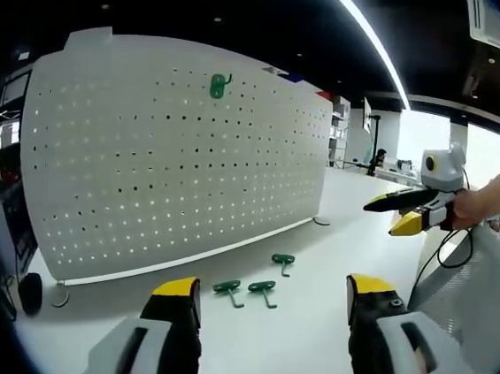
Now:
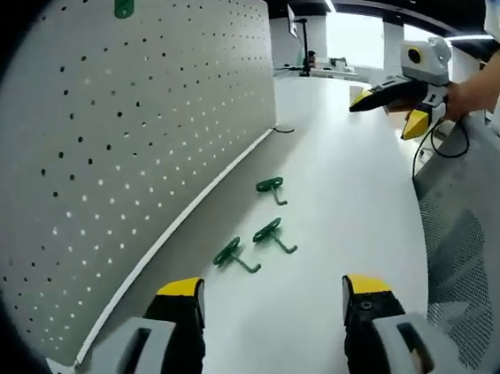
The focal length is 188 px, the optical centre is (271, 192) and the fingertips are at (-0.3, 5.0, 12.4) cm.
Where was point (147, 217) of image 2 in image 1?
[172, 242]
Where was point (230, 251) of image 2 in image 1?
[229, 288]
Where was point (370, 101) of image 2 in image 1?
[383, 203]
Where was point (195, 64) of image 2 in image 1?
[260, 149]
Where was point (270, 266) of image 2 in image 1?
[251, 309]
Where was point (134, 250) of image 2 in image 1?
[152, 257]
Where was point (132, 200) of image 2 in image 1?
[167, 225]
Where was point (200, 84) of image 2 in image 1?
[259, 166]
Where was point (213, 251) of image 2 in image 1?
[216, 281]
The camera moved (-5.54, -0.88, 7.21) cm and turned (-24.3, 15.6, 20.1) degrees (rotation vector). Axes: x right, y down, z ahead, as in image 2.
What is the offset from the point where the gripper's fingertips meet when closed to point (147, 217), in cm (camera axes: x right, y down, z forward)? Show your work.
Same point in image 1: (172, 242)
Lens distortion: too large to triangulate
Depth ~ 20.1 cm
Right of the camera ~ -16.0 cm
Down from the camera ~ 3.3 cm
From the fingertips = (right, down, depth) - fingertips = (-16.0, 3.3, 20.1) - (-0.3, 5.0, 12.4) = (-15.7, -1.7, 7.7) cm
If I closed now, would that point be between the fingertips? no
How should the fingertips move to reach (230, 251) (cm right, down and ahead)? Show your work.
Same point in image 1: (229, 288)
Lens distortion: too large to triangulate
Depth ~ 20.5 cm
Right of the camera ~ -4.7 cm
Down from the camera ~ 6.8 cm
From the fingertips = (right, down, depth) - fingertips = (-4.7, 6.8, 20.5) - (-0.3, 5.0, 12.4) = (-4.4, 1.8, 8.1) cm
If I closed now, would that point be between the fingertips? no
